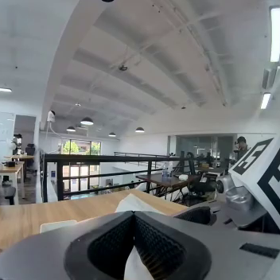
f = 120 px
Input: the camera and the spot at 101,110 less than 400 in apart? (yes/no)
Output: yes
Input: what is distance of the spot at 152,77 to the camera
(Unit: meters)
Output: 3.954 m, roughly.
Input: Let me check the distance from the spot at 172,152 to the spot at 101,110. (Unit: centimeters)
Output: Close to 392.0 cm.
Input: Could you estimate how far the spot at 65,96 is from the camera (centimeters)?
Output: I'd estimate 460.5 cm.
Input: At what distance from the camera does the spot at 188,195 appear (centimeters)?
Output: 273.6 cm from the camera.
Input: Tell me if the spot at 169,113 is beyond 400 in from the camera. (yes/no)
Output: no
